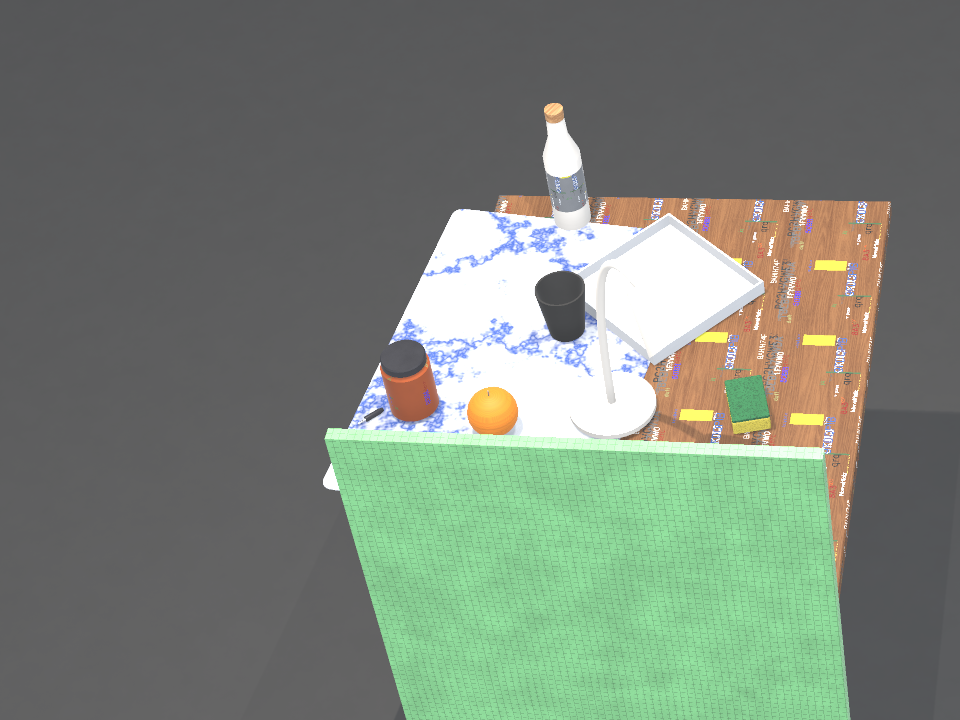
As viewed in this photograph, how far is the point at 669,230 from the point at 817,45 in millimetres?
1438

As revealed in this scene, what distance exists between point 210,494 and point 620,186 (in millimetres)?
1076

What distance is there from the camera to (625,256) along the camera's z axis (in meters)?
4.153

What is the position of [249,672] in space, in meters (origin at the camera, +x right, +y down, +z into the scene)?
(-0.400, 0.542, 4.520)

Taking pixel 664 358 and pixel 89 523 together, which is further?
pixel 89 523

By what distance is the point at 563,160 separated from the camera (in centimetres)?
412.1

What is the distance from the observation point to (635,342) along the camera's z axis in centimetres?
398.9

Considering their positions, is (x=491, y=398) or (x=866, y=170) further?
(x=866, y=170)

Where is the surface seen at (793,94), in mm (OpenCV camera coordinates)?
(647, -548, 5383)

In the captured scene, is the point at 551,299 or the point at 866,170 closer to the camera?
the point at 551,299

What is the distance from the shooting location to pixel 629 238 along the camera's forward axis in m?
4.151

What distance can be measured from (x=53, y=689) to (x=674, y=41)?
198.6 centimetres

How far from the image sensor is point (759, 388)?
3.866 m

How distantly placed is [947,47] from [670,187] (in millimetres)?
683

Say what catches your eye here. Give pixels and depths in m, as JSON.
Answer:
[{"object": "cup", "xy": [562, 304], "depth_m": 3.972}, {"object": "sponge", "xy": [747, 404], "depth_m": 3.847}]

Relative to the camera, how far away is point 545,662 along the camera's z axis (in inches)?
147.21

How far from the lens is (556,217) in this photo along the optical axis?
4.218 meters

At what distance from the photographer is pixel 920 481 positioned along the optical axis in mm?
4586
